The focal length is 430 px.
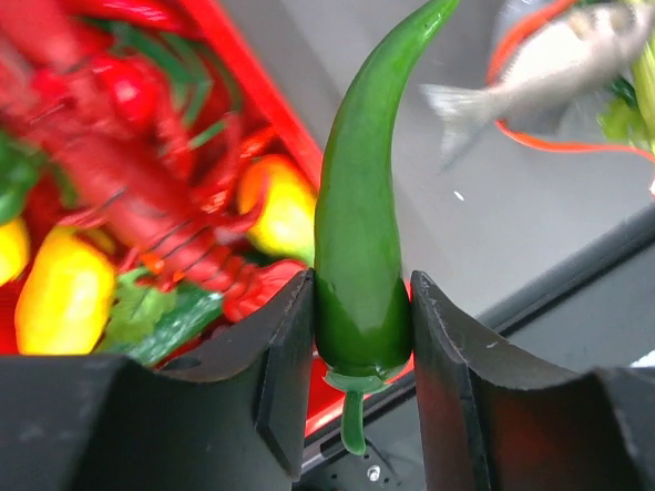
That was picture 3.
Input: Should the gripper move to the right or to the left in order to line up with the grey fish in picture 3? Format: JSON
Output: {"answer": "right"}
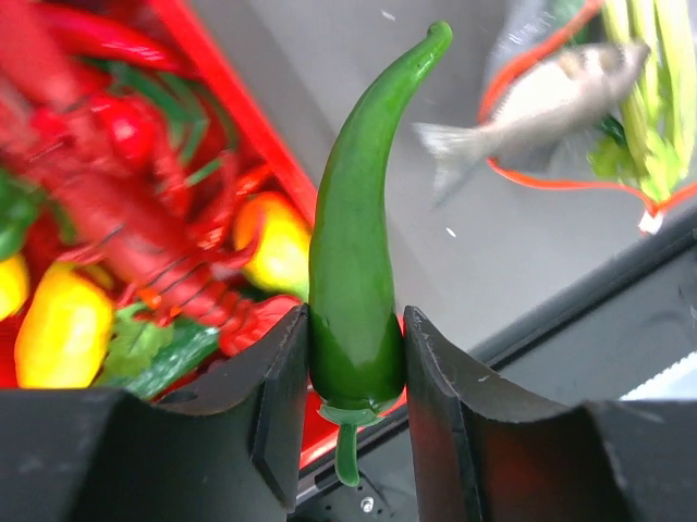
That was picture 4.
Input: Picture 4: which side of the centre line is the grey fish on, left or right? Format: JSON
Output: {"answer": "right"}
